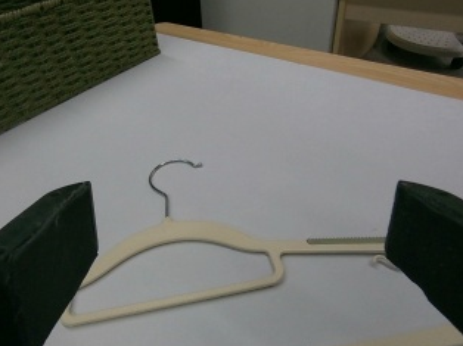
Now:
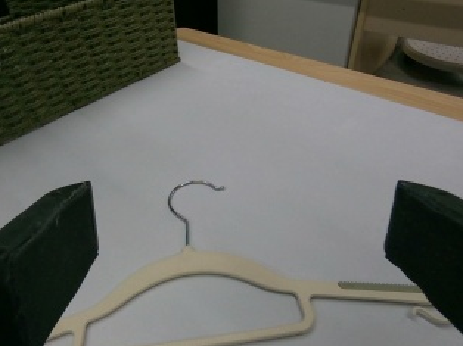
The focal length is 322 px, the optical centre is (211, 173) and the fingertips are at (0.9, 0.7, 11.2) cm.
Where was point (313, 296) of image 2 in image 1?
[283, 253]
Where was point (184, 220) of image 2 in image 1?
[163, 194]
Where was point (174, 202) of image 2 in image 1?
[155, 180]
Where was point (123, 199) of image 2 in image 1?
[107, 180]
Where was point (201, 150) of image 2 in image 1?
[180, 133]
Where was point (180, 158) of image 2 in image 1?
[161, 140]
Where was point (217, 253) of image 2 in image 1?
[195, 222]
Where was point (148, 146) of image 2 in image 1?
[130, 132]
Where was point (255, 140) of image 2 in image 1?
[233, 120]
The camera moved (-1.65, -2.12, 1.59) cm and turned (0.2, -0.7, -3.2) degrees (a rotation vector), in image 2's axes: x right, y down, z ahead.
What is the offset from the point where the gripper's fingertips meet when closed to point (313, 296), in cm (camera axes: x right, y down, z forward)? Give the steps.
Match in image 1: (283, 253)
Lens distortion: small
Without the rotation = (283, 253) rotated by (-0.2, 0.7, 3.2) degrees = (283, 258)
Disparity in y = 258 - 296 = -38 px
Pixels from centre = 258 - 173 = 85 px
Depth = (focal length * move down - pixels from centre * move ahead) / disparity = (322 * (-2.12) - 85 * 1.59) / (-38) = (-682.64 - 135.15) / (-38) = -817.79 / (-38) = 21.5 cm
Right of the camera = (x - centre x) * depth / focal length = (313 - 211) * 21.5 / 322 = 6.8 cm
Down from the camera = (y - centre y) * depth / focal length = (296 - 173) * 21.5 / 322 = 8.2 cm
From the fingertips = (right, down, depth) - fingertips = (6.8, 8.2, 21.5) - (0.9, 0.7, 11.2) = (5.9, 7.5, 10.3) cm
Is that point where the fingertips would close? no
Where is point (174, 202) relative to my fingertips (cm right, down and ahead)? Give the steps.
Match in image 1: (155, 180)
Lens distortion: small
Without the rotation = (155, 180) rotated by (-0.2, 0.7, 3.2) degrees = (159, 178)
Disparity in y = 178 - 202 = -24 px
Pixels from centre = 178 - 173 = 5 px
Depth = (focal length * move down - pixels from centre * move ahead) / disparity = (322 * (-2.12) - 5 * 1.59) / (-24) = (-682.64 - 7.95) / (-24) = -690.59 / (-24) = 28.8 cm
Right of the camera = (x - centre x) * depth / focal length = (174 - 211) * 28.8 / 322 = -3.3 cm
Down from the camera = (y - centre y) * depth / focal length = (202 - 173) * 28.8 / 322 = 2.6 cm
From the fingertips = (right, down, depth) - fingertips = (-3.3, 2.6, 28.8) - (0.9, 0.7, 11.2) = (-4.2, 1.9, 17.6) cm
Is that point where the fingertips would close? no
